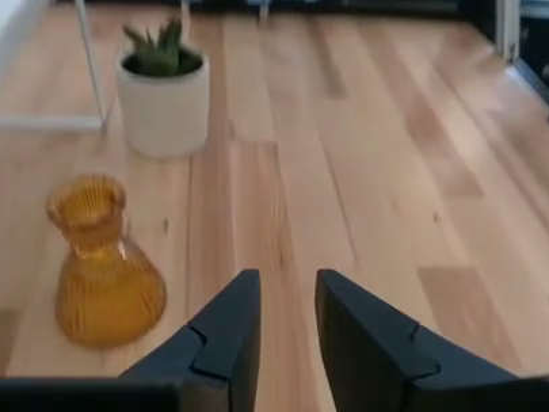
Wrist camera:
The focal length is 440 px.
Tell me: the point at (472, 338) or the point at (448, 355), which is nearer the camera?
the point at (448, 355)
Depth to the point at (514, 203), please. I need it in centimetres.
about 40.1 centimetres
Give the depth of the point at (228, 183) relative to the camera. I need it in centimetres.
about 37.7 centimetres
